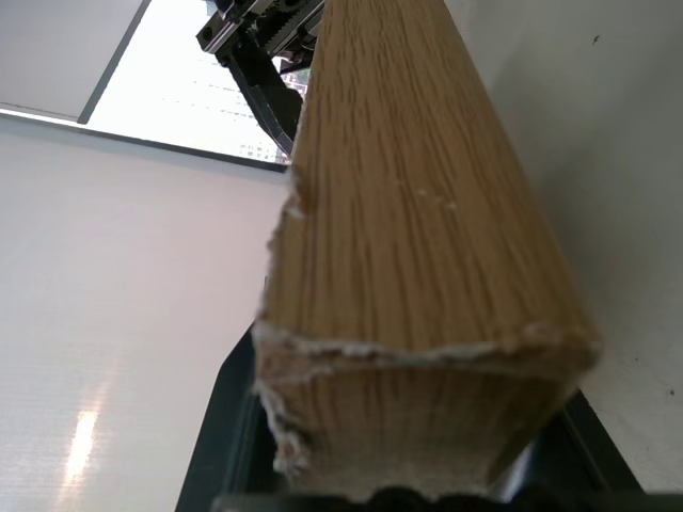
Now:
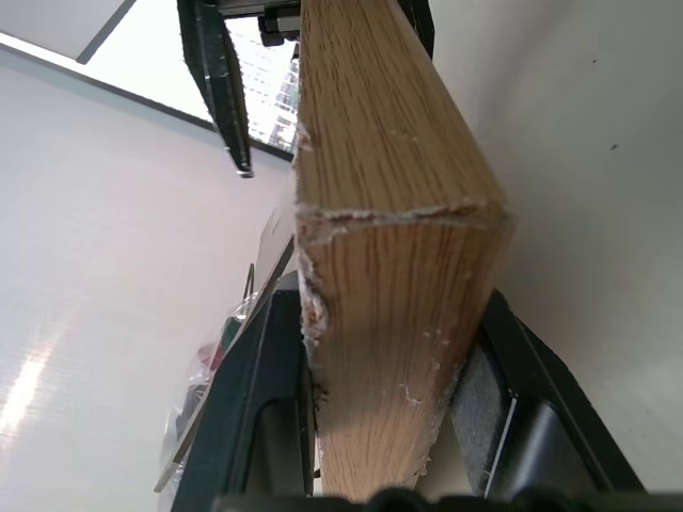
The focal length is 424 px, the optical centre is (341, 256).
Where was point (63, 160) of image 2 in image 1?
[82, 214]
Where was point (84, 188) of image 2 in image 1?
[106, 236]
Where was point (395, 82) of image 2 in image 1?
moved
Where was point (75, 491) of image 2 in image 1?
out of view
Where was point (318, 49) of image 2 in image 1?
on the gripper
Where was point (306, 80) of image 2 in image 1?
on the gripper
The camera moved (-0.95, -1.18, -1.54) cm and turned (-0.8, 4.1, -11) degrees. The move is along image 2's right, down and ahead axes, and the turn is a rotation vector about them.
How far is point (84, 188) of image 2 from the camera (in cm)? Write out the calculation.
Same point in image 1: (106, 236)
Lens distortion: small
With the camera's turn undone = (106, 236) rotated by (0.8, -4.1, 11) degrees = (74, 180)
Disparity in x = 74 − 84 = -10 px
Pixels from centre = 74 − 341 = -267 px
Depth = (focal length × move right − pixels from centre × move ahead) ÷ disparity = (424 × (-0.95) − (-267) × (-1.54)) ÷ (-10) = (-402.8 − 411.18) ÷ (-10) = -813.98 ÷ (-10) = 81.4 cm
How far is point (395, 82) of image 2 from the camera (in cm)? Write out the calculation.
Same point in image 1: it moved, so can't triangulate
Depth ≈ 8.0 cm
